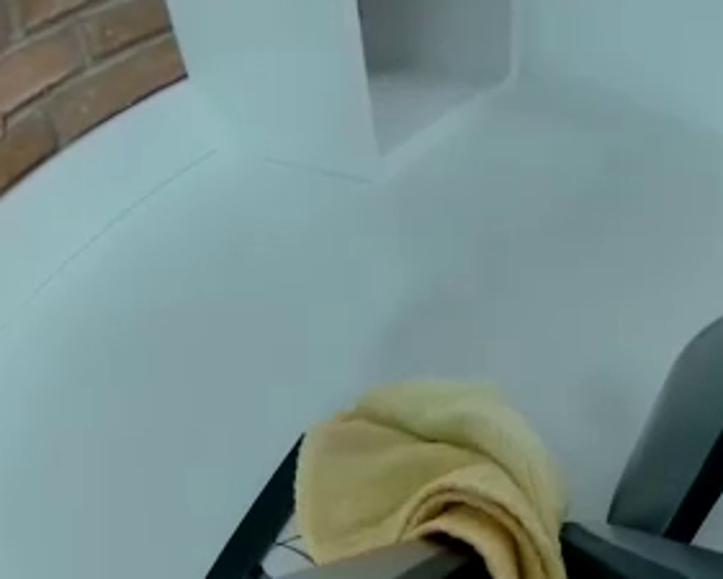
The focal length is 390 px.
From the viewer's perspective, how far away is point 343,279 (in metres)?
0.237

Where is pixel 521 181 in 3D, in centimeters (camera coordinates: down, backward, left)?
(-8.7, -27.9, -11.7)

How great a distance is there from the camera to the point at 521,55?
0.416 m

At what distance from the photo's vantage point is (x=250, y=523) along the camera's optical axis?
0.463ft

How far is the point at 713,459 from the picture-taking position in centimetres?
5.6

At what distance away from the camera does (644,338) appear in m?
0.155

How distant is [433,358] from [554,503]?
10.1cm

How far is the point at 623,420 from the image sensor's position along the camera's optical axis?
0.129 metres

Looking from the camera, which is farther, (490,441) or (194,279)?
(194,279)

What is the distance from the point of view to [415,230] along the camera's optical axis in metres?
0.258

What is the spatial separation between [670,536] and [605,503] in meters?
0.054

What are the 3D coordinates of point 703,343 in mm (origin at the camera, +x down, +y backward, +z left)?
(11, -64, -76)

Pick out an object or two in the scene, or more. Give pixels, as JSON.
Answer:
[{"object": "yellow cloth", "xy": [428, 477]}]

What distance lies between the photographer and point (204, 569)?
0.447 feet

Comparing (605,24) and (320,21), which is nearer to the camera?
(320,21)

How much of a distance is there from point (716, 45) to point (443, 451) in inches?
18.86

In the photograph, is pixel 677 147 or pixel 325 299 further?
pixel 677 147

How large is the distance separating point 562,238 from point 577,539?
194 mm
